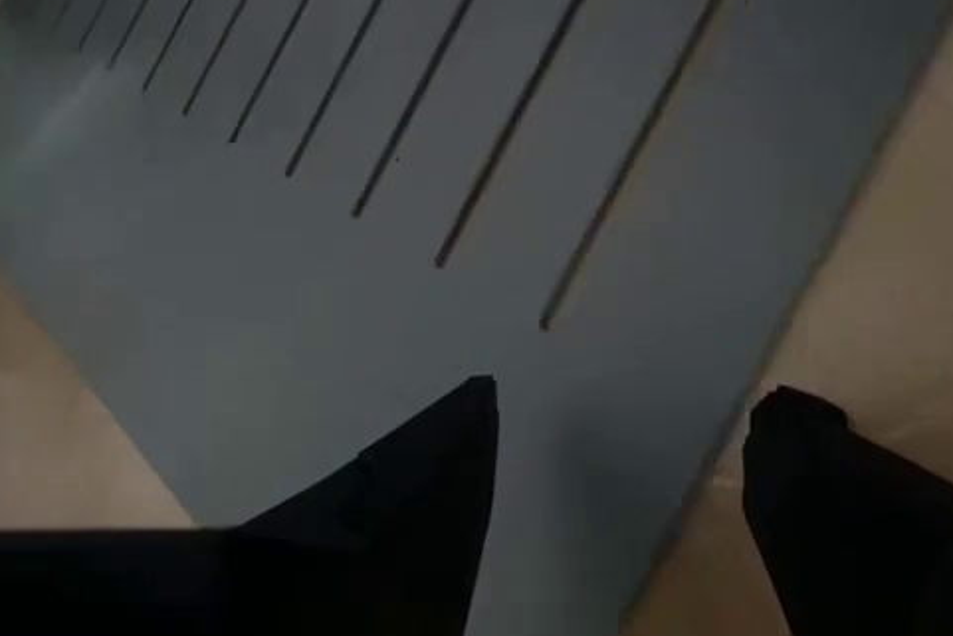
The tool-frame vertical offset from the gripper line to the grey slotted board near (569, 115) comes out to 4.3 centimeters up.
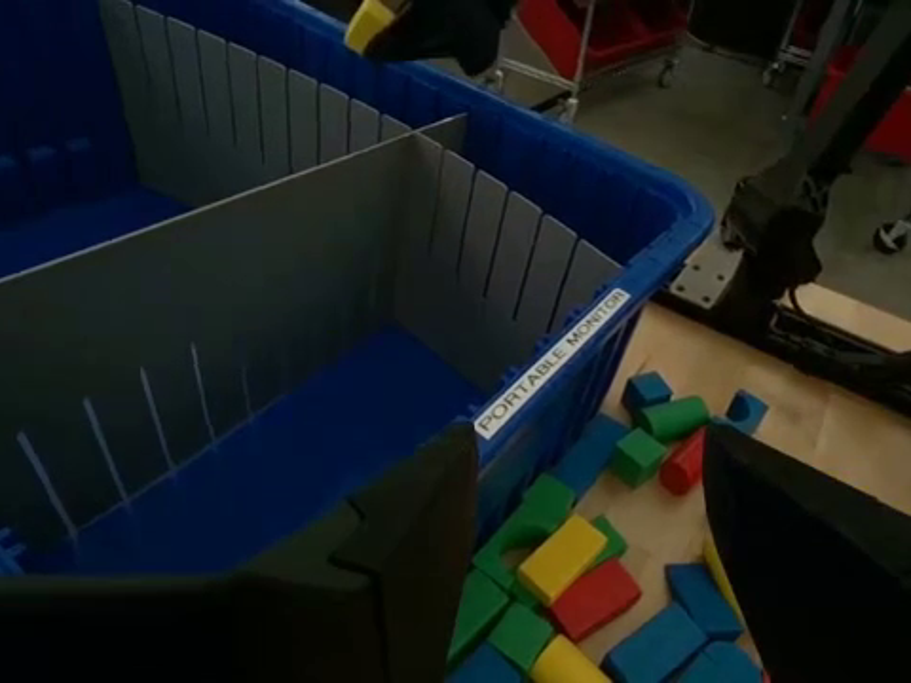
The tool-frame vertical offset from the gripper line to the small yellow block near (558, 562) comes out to 20.9 centimeters down.
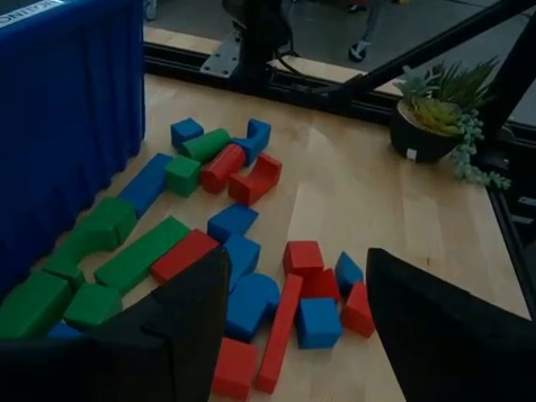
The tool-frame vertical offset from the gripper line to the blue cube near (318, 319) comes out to 13.0 centimeters down.
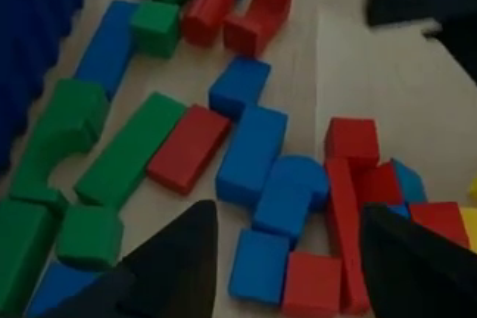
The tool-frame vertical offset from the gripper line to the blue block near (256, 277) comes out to 10.8 centimeters down.
